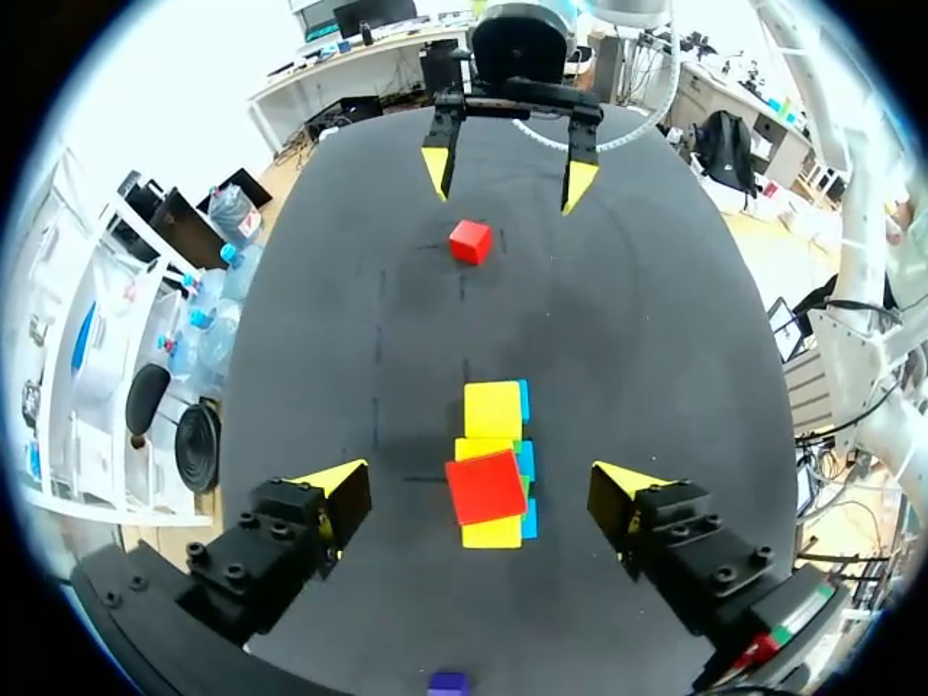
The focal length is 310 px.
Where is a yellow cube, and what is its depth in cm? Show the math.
Position in the image: (490, 402)
Endpoints: (464, 411), (519, 411)
Size in the image = 519 − 464 = 55 px
Actual size ≈ 3.0 cm
Depth = focal length × actual size ÷ size in the image = 310 × 3.0 ÷ 55 = 16.9 cm
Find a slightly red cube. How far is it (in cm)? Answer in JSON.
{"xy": [485, 485], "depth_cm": 12.6}
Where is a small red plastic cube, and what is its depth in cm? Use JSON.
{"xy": [471, 238], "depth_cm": 28.0}
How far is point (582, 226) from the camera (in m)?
0.314
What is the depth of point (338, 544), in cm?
7.4
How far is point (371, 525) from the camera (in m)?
0.225
